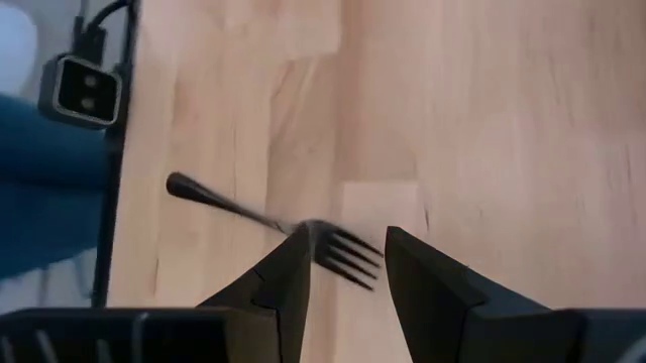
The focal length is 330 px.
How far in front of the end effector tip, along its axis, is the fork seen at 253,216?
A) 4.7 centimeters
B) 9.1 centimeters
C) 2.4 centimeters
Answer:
B
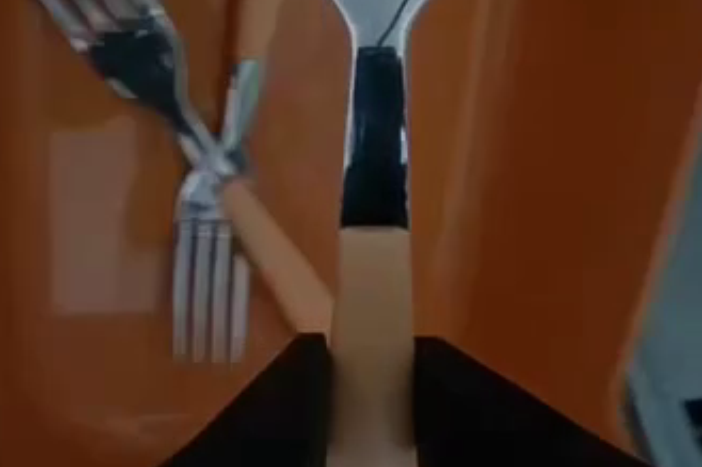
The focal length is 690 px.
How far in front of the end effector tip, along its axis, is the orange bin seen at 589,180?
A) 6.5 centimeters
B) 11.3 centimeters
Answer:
B
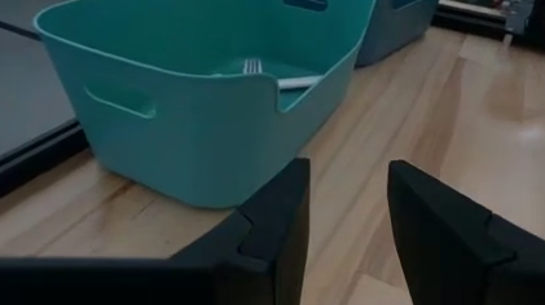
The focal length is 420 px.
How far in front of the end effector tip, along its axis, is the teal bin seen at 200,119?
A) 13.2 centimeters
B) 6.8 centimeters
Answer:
A
